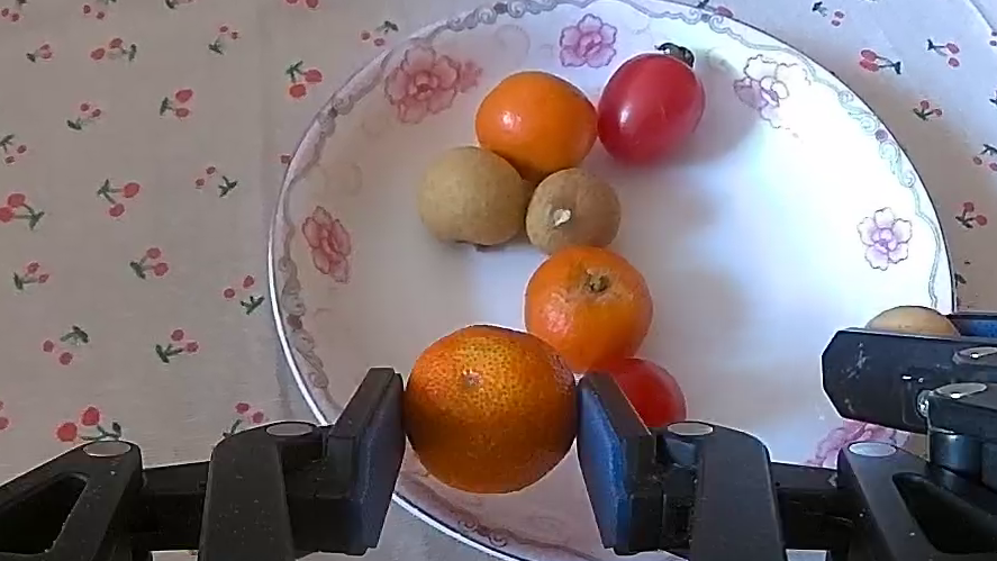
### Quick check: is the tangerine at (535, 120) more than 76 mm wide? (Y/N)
N.

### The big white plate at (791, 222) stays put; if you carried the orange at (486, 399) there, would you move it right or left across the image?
Right.

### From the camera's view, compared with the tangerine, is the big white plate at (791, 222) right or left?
Right.

